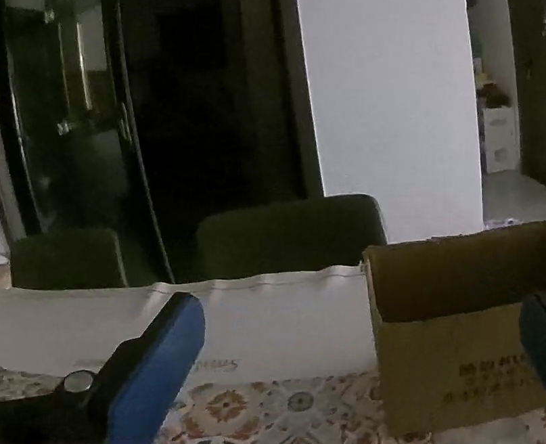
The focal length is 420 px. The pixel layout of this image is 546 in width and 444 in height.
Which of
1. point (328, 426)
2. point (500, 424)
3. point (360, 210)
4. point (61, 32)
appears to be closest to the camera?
point (500, 424)

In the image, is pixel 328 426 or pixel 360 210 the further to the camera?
pixel 360 210

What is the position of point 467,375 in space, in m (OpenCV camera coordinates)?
(0.163, 0.140, 0.319)

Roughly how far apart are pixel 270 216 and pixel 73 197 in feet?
4.45

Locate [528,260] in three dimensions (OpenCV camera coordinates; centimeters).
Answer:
(29.1, 5.1, 41.4)

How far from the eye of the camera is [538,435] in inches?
11.94

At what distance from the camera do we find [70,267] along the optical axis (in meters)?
0.89

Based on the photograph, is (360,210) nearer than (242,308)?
No

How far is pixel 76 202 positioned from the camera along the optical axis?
1.79 meters

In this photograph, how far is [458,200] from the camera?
146.1cm

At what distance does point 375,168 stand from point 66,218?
4.707ft

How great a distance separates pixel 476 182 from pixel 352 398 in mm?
1251

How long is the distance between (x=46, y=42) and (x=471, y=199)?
1.94 metres

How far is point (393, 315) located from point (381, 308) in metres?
0.02

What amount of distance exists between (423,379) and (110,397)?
30.8 centimetres

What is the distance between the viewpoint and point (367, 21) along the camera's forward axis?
1.27 meters

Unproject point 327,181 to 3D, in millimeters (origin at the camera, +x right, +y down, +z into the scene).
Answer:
(194, -145, 1486)

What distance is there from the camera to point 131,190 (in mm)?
1732

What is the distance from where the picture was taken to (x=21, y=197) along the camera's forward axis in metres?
1.79

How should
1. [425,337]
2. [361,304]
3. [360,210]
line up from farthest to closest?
[360,210]
[361,304]
[425,337]

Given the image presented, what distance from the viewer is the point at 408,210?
149.5cm

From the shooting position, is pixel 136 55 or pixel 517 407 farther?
pixel 136 55

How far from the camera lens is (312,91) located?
1378 millimetres
